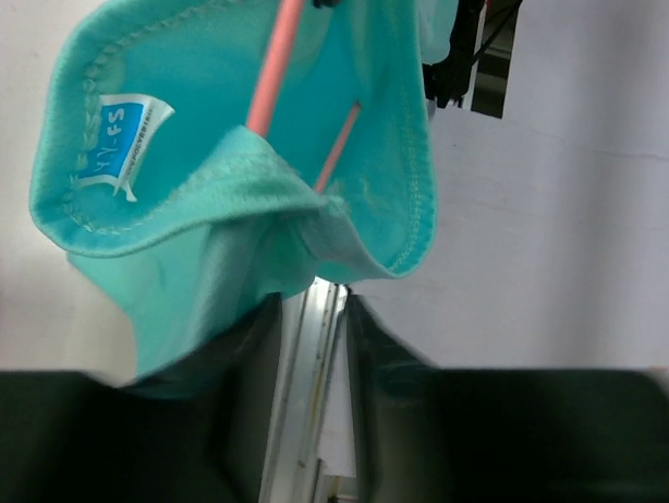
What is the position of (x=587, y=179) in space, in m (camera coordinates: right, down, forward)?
(0.272, -0.077, 0.459)

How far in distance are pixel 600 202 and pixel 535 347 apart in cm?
17.2

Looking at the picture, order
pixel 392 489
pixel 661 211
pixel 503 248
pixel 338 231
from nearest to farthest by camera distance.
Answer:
pixel 392 489 < pixel 338 231 < pixel 503 248 < pixel 661 211

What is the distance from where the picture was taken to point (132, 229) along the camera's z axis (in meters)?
0.10

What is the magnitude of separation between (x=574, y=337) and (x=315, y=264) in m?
0.41

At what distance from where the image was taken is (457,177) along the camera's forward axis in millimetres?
436

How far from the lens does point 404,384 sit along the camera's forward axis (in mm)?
70

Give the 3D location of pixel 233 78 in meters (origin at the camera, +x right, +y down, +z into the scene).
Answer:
(-0.024, -0.041, 0.100)

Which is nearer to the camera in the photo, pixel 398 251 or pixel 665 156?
pixel 398 251

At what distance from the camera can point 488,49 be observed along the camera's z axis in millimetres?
452

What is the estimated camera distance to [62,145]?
89 mm

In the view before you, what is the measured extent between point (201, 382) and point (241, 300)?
4.3cm

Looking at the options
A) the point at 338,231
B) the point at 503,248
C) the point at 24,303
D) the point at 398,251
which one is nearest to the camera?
the point at 338,231

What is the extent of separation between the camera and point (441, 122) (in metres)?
0.44

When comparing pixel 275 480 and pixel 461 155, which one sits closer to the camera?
pixel 275 480

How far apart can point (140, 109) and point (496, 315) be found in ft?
1.33

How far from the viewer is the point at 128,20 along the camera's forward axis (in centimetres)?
8.4

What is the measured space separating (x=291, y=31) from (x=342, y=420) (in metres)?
0.38

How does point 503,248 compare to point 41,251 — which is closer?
point 41,251

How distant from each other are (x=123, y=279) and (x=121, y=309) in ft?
0.09

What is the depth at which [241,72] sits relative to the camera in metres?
0.10

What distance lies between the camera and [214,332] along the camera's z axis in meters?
0.11

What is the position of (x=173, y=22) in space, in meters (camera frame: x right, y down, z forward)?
(-0.034, -0.048, 0.088)
